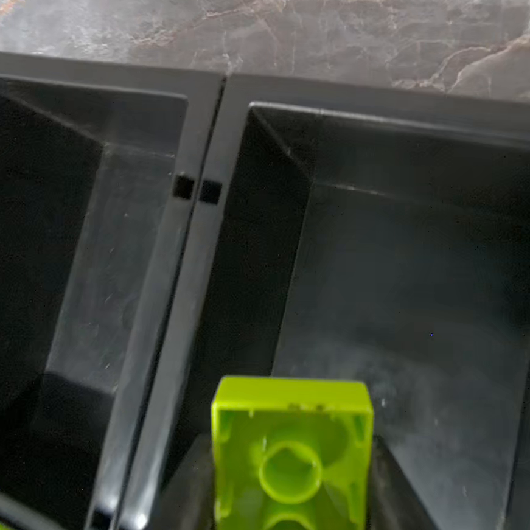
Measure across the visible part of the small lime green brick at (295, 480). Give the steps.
Real size: about 2.9 cm
Edge pixels: (215, 480), (367, 480)
Size in the image = 367 - 215 = 152 px
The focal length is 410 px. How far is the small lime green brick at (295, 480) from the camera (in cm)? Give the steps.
Depth = focal length * real size / size in the image = 410 * 2.9 / 152 = 7.8 cm
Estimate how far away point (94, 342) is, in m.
0.208
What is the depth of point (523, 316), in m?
0.155
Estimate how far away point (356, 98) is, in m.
0.107
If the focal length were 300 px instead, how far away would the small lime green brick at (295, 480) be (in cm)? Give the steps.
Depth = focal length * real size / size in the image = 300 * 2.9 / 152 = 5.7 cm
